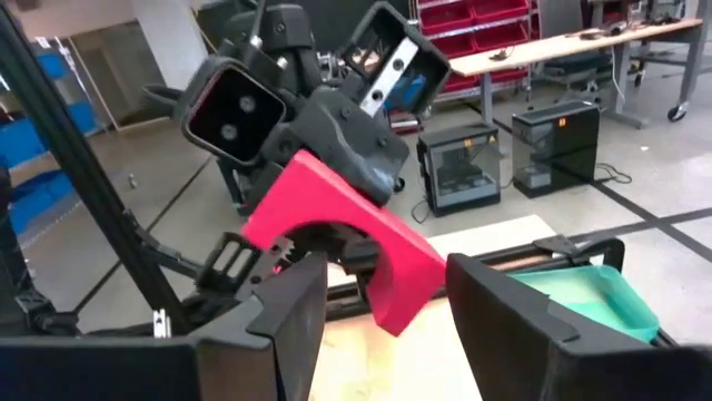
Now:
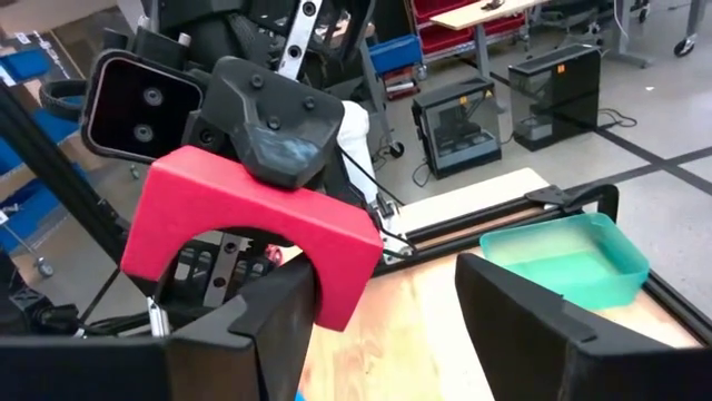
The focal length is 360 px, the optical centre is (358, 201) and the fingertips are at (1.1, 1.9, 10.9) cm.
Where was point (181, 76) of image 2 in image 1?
[274, 92]
